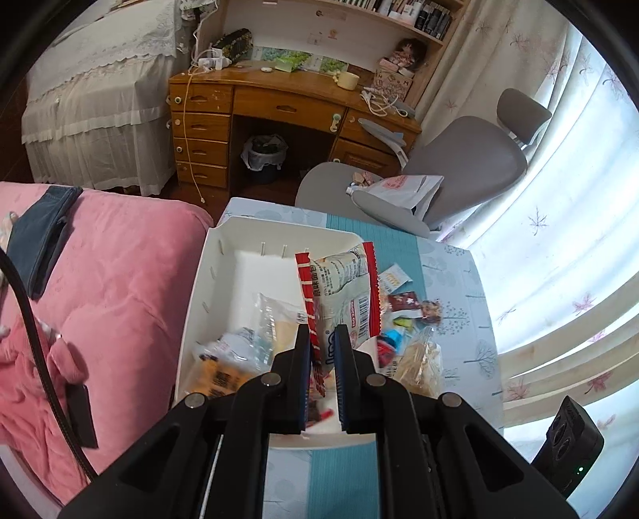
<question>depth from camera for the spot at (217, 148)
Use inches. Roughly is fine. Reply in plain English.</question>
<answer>The spot at (217, 148) sits about 42 inches away.</answer>
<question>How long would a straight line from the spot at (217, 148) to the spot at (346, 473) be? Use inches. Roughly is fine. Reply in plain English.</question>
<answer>52 inches</answer>
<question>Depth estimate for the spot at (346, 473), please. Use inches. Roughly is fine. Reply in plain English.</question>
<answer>It's roughly 11 inches from the lens.</answer>
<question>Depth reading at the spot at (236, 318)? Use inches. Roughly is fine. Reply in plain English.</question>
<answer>I'd estimate 15 inches.</answer>
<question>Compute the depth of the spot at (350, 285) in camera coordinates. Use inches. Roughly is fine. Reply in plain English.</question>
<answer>Around 5 inches.</answer>
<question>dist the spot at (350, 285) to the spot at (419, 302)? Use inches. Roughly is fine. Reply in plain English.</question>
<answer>That's roughly 16 inches.</answer>
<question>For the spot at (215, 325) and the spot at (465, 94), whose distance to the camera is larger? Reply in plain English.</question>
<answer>Looks like the spot at (465, 94).</answer>
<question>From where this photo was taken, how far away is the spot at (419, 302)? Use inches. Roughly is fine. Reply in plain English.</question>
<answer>I'd estimate 19 inches.</answer>
